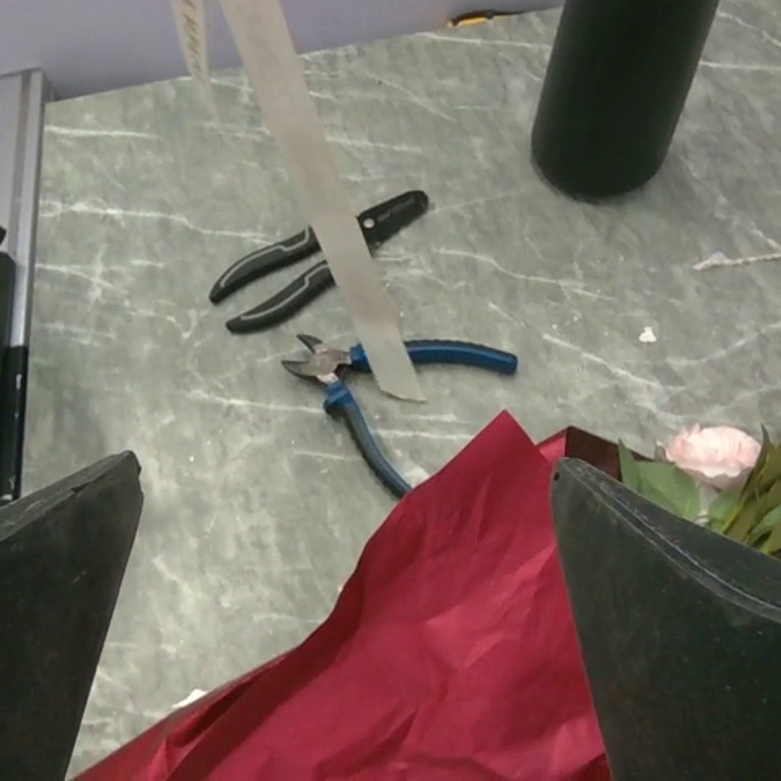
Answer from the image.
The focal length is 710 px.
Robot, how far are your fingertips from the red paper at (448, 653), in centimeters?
20.3
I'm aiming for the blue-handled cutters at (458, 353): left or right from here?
right
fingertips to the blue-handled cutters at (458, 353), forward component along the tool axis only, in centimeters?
23.7
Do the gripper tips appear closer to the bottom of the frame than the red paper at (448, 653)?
no
